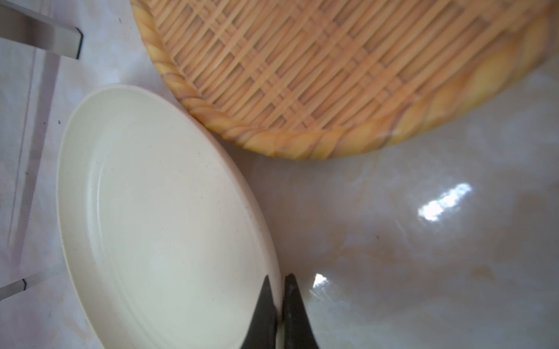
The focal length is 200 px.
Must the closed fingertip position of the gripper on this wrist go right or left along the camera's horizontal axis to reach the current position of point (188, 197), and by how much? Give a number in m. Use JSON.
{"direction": "left", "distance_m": 0.053}

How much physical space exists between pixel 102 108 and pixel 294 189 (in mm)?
130

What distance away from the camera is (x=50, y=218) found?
227 millimetres

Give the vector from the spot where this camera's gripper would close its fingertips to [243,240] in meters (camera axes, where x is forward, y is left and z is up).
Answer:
(0.012, 0.018, 0.017)

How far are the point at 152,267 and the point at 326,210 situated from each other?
0.139m

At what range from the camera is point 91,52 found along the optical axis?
14.9 cm

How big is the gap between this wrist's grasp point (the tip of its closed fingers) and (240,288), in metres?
0.029

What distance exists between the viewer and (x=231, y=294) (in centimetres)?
11.7

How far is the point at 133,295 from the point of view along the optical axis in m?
0.160

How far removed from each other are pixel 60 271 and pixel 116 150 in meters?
0.222

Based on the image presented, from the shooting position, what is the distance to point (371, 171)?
0.085 m

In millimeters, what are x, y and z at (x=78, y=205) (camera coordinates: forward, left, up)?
(158, 161, -23)

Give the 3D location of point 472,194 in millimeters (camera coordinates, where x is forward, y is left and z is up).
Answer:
(73, -73, -7)

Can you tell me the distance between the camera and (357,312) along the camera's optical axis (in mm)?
98

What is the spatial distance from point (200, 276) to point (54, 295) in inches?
11.74

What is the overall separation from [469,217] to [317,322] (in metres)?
0.086

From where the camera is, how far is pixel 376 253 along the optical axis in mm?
90

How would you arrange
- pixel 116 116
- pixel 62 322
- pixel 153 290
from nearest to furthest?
pixel 116 116 < pixel 153 290 < pixel 62 322

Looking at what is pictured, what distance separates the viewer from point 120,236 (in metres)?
0.159

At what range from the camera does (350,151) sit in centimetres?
6.8

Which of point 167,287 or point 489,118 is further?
point 167,287

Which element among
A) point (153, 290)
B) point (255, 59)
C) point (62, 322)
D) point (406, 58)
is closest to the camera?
point (406, 58)

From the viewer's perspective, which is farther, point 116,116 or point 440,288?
point 116,116

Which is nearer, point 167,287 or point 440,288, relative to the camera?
point 440,288

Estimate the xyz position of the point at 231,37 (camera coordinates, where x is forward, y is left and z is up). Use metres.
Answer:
(0.090, 0.021, 0.060)

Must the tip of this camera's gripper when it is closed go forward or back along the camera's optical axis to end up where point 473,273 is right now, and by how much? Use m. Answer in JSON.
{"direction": "back", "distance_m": 0.018}

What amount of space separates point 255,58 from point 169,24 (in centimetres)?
4.9
